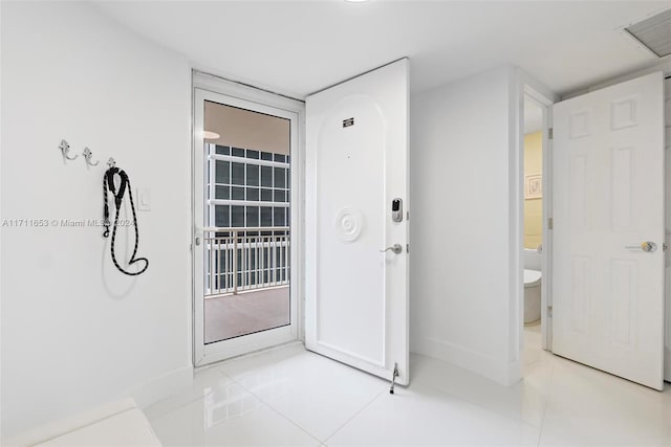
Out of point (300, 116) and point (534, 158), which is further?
point (534, 158)

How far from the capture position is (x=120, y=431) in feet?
3.48

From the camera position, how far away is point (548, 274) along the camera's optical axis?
2.66m

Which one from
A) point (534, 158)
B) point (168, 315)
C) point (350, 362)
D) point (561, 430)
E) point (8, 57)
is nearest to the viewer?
point (8, 57)

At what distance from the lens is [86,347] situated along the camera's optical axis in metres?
1.65

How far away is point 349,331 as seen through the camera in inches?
95.9

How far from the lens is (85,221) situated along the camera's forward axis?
165 cm

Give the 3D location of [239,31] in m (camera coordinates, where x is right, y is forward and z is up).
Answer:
(-0.56, 1.82, 1.12)

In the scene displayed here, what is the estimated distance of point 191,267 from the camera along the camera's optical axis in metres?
2.31

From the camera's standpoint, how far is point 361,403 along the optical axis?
6.37 ft

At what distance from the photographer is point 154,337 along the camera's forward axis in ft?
6.37

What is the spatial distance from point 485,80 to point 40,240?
2.86 m

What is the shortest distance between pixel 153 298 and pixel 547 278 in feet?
9.96

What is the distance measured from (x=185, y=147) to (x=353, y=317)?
1721 millimetres

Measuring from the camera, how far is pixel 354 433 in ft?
5.46

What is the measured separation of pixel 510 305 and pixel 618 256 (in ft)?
2.92

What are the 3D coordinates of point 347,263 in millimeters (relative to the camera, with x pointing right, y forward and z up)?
(95, 2463, -314)

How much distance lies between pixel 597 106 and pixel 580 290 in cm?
142

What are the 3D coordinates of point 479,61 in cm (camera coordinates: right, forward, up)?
(98, 213, 111)

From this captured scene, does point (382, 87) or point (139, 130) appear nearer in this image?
point (139, 130)

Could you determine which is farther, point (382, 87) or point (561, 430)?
point (382, 87)

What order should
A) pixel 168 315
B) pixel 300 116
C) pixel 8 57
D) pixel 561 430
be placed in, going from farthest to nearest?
pixel 300 116 → pixel 168 315 → pixel 561 430 → pixel 8 57

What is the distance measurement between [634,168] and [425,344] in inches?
78.8
